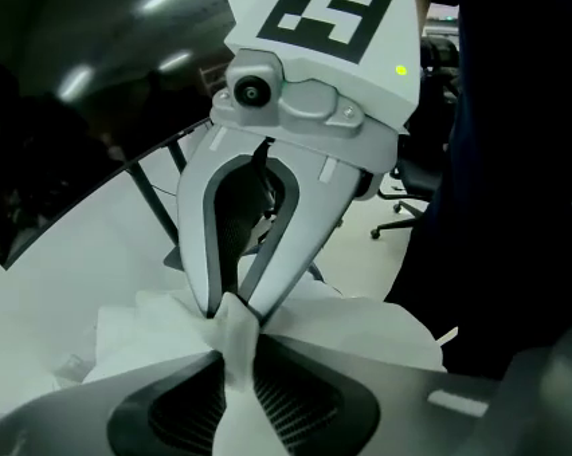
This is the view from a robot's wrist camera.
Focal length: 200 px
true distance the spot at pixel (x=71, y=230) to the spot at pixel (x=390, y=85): 102.3 cm
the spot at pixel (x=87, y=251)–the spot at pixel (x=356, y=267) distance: 149.8 cm
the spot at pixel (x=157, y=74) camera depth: 45.6 cm
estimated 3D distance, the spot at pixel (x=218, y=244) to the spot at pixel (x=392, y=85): 12.8 cm
